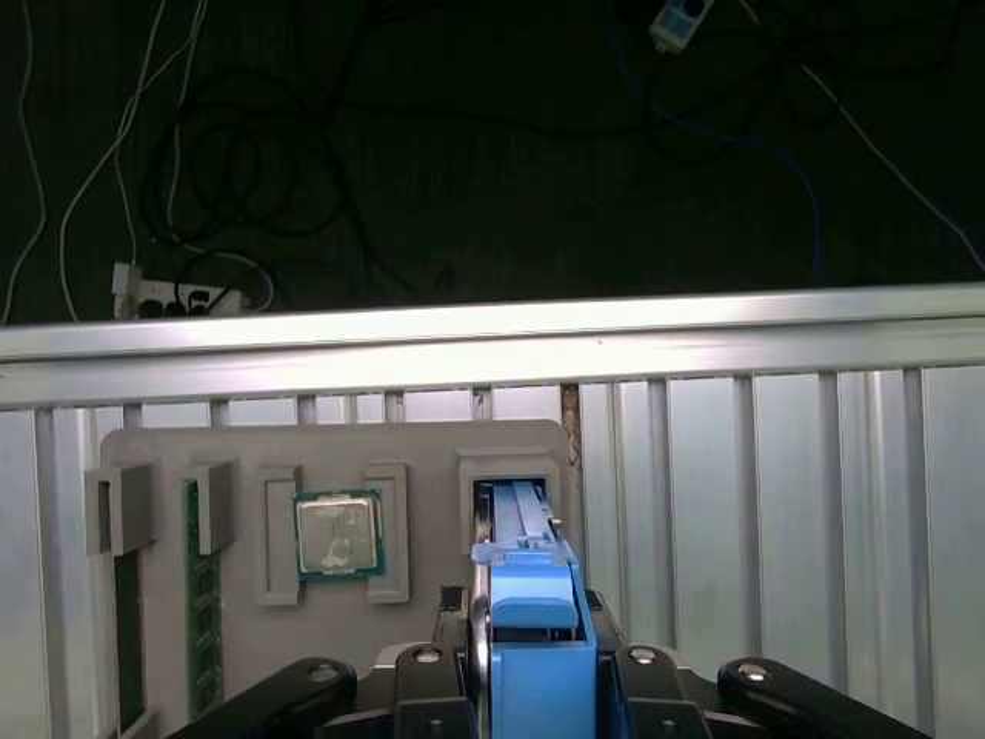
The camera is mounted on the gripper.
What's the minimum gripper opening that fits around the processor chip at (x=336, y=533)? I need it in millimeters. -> 36
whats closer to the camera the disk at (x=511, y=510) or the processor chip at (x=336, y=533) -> disk
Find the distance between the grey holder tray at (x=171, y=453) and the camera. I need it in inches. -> 10.5
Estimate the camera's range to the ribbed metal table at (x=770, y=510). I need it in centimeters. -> 28.0
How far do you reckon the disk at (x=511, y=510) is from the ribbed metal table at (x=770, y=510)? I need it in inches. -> 5.9
